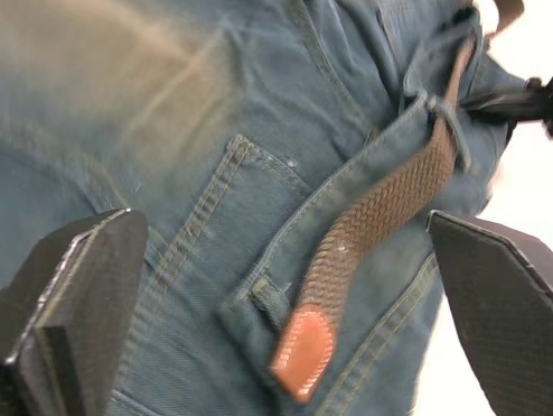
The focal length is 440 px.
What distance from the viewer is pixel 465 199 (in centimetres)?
32.6

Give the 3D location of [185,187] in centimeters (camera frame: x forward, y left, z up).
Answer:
(23.3, 4.8, 1.1)

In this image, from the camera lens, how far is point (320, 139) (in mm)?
286

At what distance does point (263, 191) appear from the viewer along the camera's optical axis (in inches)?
9.89

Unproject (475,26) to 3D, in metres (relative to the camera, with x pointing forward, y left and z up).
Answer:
(0.375, -0.167, 0.153)

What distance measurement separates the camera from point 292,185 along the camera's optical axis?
263 mm

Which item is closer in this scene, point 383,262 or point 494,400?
point 494,400

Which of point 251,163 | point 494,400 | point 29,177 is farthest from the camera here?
point 251,163

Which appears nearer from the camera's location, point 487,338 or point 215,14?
point 487,338

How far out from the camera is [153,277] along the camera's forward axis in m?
0.210

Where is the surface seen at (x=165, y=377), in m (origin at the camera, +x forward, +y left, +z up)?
(0.200, 0.051, -0.077)

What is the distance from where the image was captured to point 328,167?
28.0 centimetres

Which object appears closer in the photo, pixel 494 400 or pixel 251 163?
pixel 494 400

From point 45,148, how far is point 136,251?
0.136m

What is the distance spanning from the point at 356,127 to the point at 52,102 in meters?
0.187

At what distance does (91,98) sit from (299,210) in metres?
0.126

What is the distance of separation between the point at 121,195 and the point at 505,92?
0.308 meters

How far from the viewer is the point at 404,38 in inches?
13.84

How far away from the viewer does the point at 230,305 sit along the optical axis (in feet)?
0.713

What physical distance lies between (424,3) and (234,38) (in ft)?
0.631

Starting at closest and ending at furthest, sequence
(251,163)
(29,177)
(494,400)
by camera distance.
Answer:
(494,400)
(29,177)
(251,163)

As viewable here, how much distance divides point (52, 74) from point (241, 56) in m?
0.112

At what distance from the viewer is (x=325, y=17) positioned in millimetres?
309
